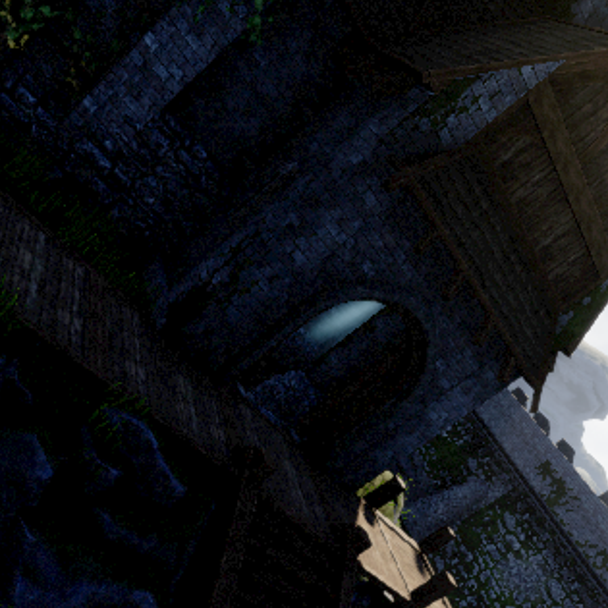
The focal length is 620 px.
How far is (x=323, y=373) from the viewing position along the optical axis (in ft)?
53.1

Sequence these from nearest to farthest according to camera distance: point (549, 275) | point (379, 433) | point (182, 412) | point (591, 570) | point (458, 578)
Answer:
point (182, 412)
point (549, 275)
point (379, 433)
point (591, 570)
point (458, 578)

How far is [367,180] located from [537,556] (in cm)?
2983

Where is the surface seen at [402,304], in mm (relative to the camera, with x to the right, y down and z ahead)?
(1818, 95, 11599)

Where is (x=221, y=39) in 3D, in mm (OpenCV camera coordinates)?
(-1434, -4396, 11768)

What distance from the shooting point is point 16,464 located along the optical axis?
6.29 metres

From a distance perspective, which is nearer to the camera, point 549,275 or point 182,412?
point 182,412

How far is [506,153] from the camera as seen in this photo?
11.0 metres

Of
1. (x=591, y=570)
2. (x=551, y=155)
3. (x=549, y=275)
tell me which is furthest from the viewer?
(x=591, y=570)

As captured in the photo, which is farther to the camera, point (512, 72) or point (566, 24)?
point (566, 24)

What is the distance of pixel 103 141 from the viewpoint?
39.2 ft

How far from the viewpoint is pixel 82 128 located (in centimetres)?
1180

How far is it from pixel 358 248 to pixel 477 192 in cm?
218

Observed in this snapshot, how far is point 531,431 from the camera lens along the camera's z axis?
124ft

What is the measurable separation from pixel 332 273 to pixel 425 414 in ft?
14.0

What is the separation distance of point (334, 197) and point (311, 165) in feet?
4.97

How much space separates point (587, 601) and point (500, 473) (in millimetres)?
9441

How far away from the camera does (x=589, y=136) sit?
11.3 metres

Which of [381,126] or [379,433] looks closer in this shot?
[381,126]

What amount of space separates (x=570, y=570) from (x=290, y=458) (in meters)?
26.3

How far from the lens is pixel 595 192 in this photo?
11.9 meters

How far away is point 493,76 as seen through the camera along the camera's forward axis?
10.3m

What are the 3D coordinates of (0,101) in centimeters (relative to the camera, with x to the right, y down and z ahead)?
(-506, -323, 1114)
